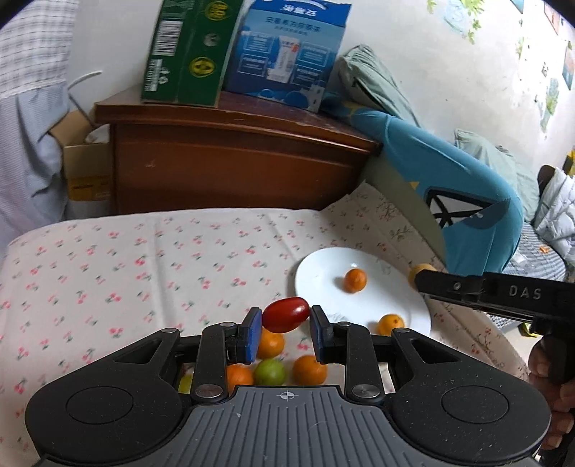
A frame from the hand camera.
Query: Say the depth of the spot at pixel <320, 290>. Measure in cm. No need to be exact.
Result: 34 cm.
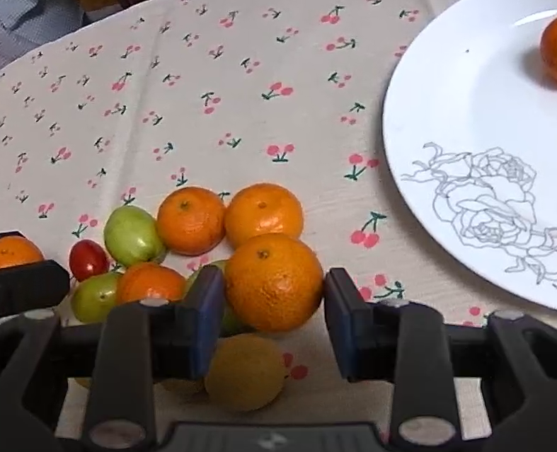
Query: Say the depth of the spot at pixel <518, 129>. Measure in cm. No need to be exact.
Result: 21 cm.
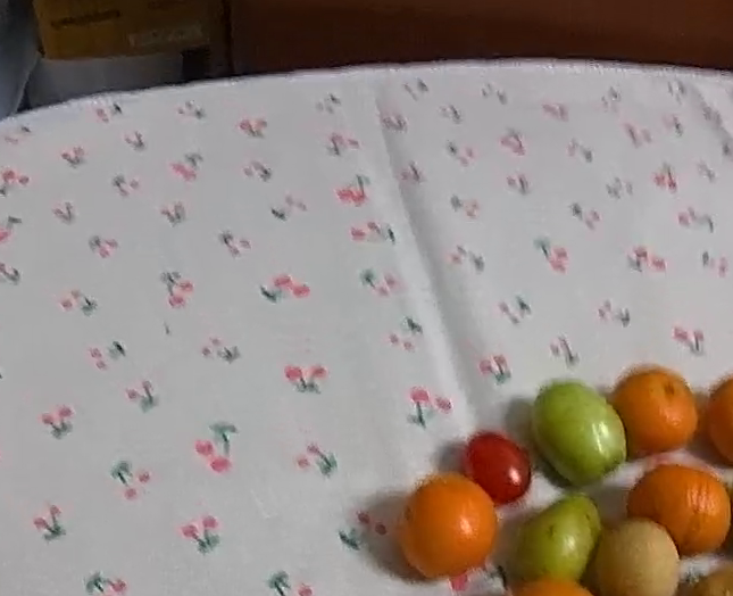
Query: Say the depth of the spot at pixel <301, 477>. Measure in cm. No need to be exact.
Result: 26 cm.
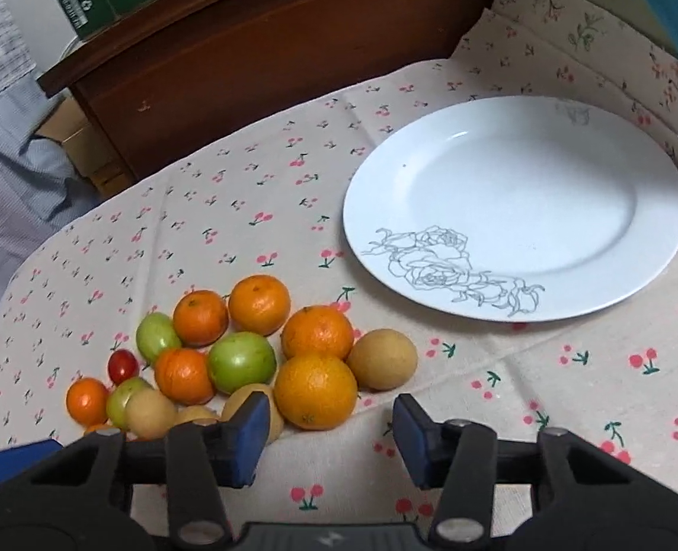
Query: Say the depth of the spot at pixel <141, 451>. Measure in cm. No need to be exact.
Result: 8 cm.
